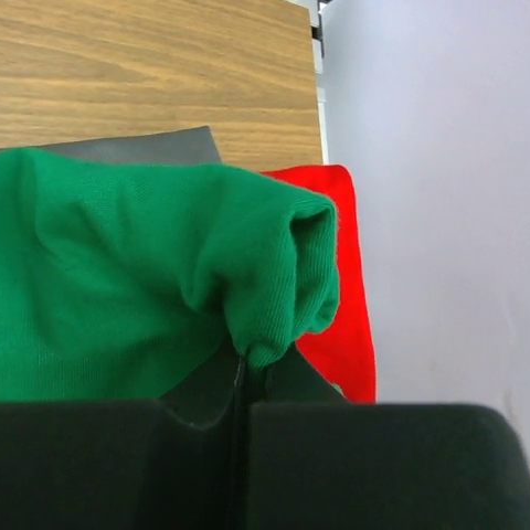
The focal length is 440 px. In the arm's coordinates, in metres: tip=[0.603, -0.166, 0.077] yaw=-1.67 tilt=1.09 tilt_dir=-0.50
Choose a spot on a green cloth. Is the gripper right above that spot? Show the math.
Green cloth: at (84, 281)
Spot straight below the gripper: (262, 324)
Offset right in the image ≈ -0.052 m
Offset up in the image ≈ 0.016 m
Image right, in the arm's axes = (cos(yaw), sin(yaw)) = (cos(-1.67), sin(-1.67)) = (-0.099, -0.995)
Image up, in the arm's axes = (-sin(yaw), cos(yaw)) = (0.995, -0.099)
Move = offset right * image right + offset up * image up = -0.052 * (-0.099, -0.995) + 0.016 * (0.995, -0.099) = (0.021, 0.050) m
Goal = tip + move = (0.603, -0.166) + (0.021, 0.050) = (0.624, -0.116) m
Distance to move = sqrt(0.021^2 + 0.050^2) = 0.054 m
Lined up (within 0.02 m)? 0.054 >= 0.02, so no
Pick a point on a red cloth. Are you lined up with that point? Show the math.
Red cloth: at (341, 352)
Spot straight below the gripper: (262, 324)
Offset right in the image ≈ 0.067 m
Offset up in the image ≈ -0.016 m
Image right, in the arm's axes = (cos(yaw), sin(yaw)) = (cos(-1.67), sin(-1.67)) = (-0.099, -0.995)
Image up, in the arm's axes = (-sin(yaw), cos(yaw)) = (0.995, -0.099)
Move = offset right * image right + offset up * image up = 0.067 * (-0.099, -0.995) + (-0.016) * (0.995, -0.099) = (-0.023, -0.065) m
Goal = tip + move = (0.603, -0.166) + (-0.023, -0.065) = (0.580, -0.231) m
Distance to move = sqrt((-0.023)^2 + (-0.065)^2) = 0.069 m
Lined up (within 0.02 m)? 0.069 >= 0.02, so no
